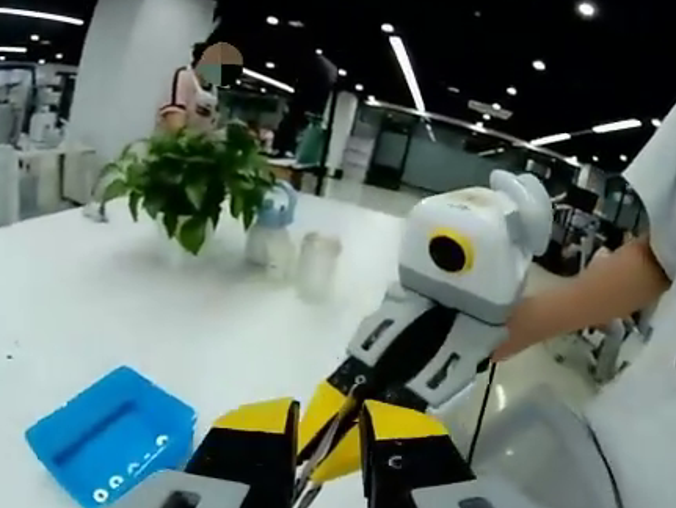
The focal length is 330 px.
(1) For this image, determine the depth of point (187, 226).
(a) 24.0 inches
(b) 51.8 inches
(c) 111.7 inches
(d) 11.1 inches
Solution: (a) 24.0 inches
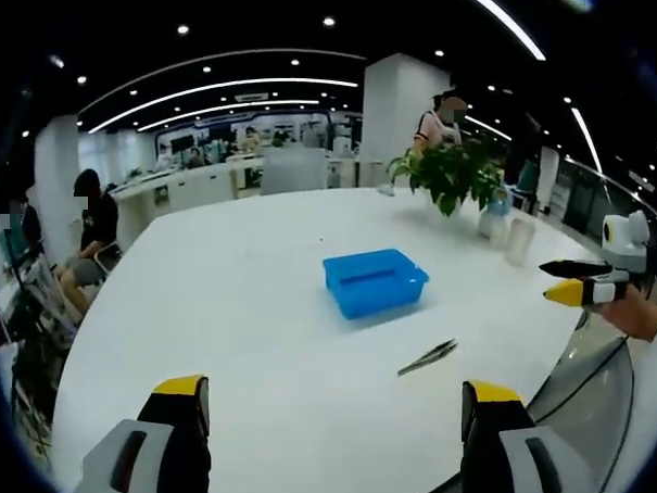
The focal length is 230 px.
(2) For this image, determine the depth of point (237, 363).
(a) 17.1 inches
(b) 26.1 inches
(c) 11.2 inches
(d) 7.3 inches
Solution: (c) 11.2 inches
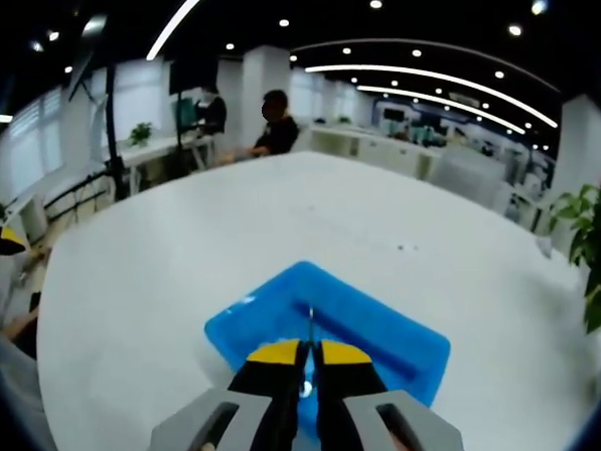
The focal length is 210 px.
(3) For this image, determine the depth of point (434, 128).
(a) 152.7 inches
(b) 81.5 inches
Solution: (a) 152.7 inches
